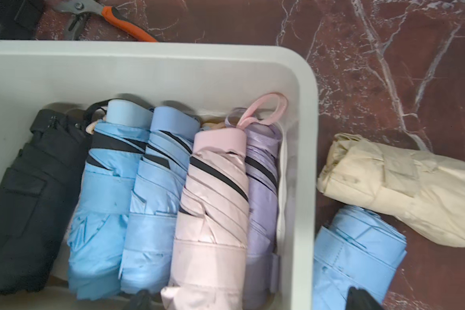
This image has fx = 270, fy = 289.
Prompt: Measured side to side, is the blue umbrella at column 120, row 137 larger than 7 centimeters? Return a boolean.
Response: false

